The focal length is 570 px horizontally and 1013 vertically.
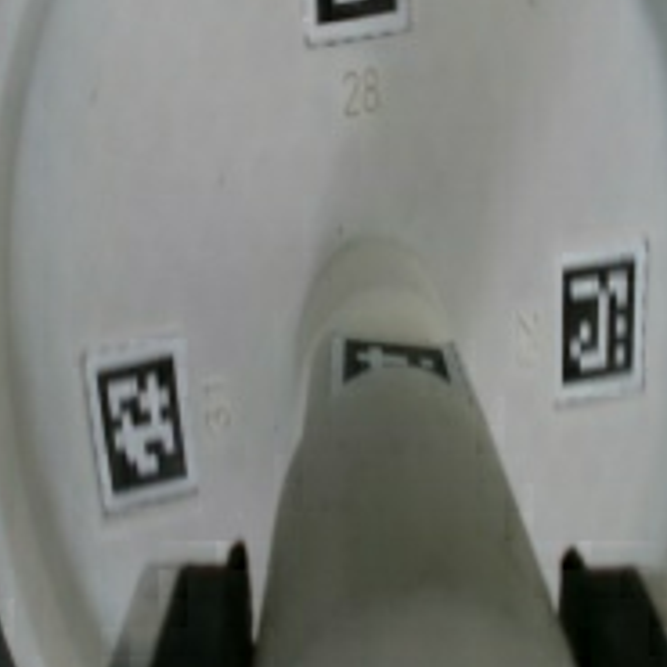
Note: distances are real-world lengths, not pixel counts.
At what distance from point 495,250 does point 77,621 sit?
0.411ft

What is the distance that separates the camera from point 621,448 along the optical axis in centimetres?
15.9

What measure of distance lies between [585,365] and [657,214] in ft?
0.096

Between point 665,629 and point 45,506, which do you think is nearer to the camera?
point 665,629

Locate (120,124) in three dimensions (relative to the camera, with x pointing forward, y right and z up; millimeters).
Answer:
(142, -52, 29)

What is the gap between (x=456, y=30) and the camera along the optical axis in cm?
13.9

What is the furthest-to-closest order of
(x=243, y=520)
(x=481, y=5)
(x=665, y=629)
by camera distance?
(x=243, y=520)
(x=481, y=5)
(x=665, y=629)

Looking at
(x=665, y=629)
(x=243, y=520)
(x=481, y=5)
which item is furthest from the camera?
(x=243, y=520)

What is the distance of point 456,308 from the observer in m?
0.152

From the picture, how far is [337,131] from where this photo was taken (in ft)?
0.469

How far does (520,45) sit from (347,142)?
0.046 m

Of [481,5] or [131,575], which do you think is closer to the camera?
[481,5]

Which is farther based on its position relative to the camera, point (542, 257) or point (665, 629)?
point (542, 257)

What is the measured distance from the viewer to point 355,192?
0.146 metres

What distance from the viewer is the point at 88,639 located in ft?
0.527

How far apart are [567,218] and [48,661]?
5.90 inches

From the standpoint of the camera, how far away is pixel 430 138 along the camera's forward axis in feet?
0.471

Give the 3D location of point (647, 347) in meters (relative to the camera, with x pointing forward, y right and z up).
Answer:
(0.154, 0.087, -0.002)

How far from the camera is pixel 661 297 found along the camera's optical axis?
5.96 inches

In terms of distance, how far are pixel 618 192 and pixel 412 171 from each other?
5.5 cm

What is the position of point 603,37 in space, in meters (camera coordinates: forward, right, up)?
(0.139, 0.068, 0.042)

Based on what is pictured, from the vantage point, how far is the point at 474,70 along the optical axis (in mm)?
141

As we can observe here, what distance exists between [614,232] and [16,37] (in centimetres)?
14.7
